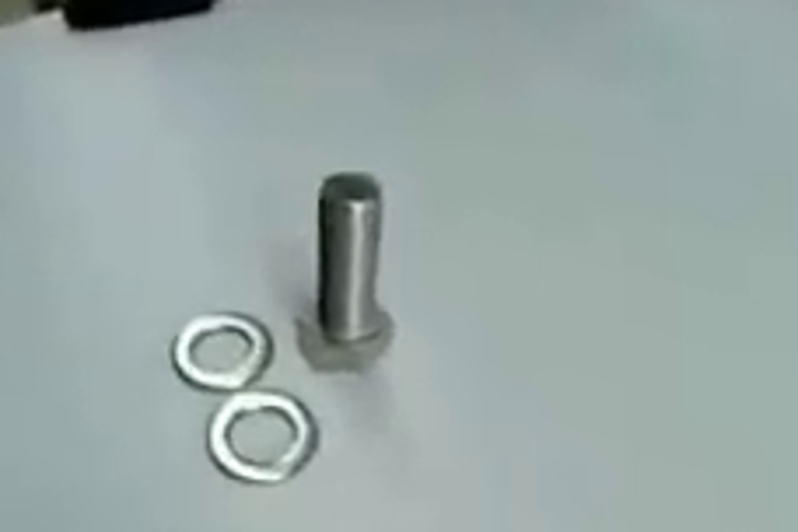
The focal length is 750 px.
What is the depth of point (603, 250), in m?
0.305
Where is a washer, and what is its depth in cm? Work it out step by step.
Position in the image: (236, 404)
Opposite edges: (208, 437), (316, 437)
Apparent size = 316 - 208 = 108 px
Physical size ~ 3.5 cm
Distance from the camera = focal length * physical size / apparent size = 750 * 3.5 / 108 = 24.3 cm
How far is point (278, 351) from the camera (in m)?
0.266
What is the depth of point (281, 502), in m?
0.224
